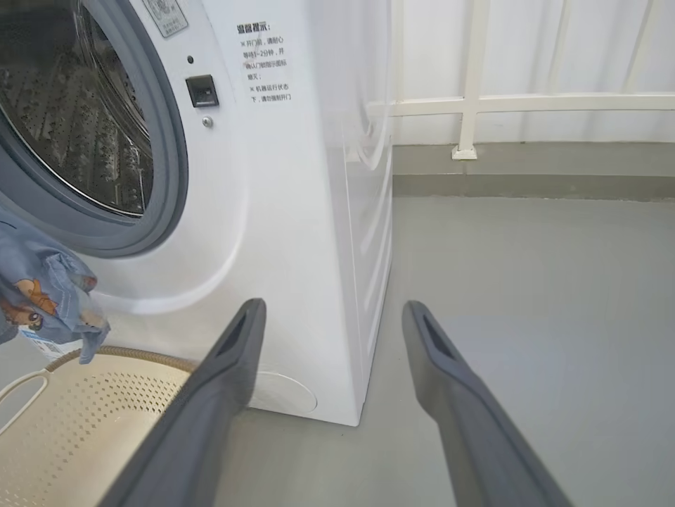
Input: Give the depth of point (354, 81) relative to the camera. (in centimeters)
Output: 30.0
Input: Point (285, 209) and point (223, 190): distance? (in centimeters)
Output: 6.9
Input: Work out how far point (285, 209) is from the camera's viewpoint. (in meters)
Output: 0.284
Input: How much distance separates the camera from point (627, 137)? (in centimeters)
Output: 98.1
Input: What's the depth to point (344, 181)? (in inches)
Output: 11.8
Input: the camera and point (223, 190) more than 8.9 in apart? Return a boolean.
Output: true
